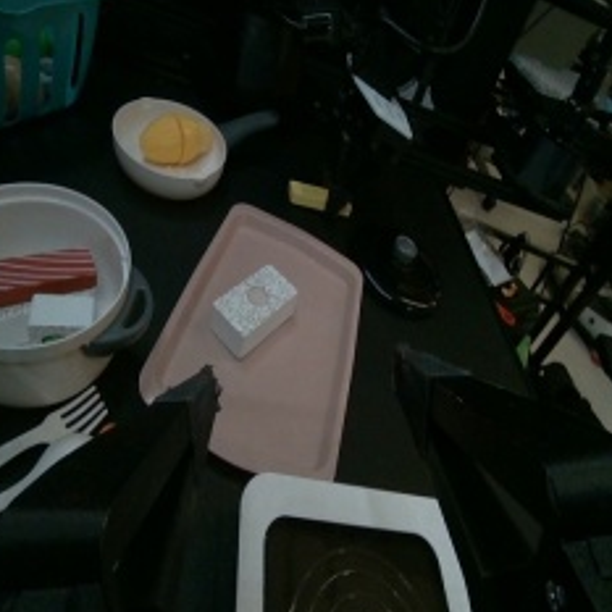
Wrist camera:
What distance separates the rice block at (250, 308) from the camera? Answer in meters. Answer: 0.329m
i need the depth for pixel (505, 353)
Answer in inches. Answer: 18.1in
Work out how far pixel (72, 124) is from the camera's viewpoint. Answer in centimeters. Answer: 41.4cm
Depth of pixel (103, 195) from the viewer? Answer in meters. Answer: 0.375m
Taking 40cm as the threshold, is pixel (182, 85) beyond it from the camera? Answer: Yes
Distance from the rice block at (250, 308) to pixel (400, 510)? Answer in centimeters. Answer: 15.7cm
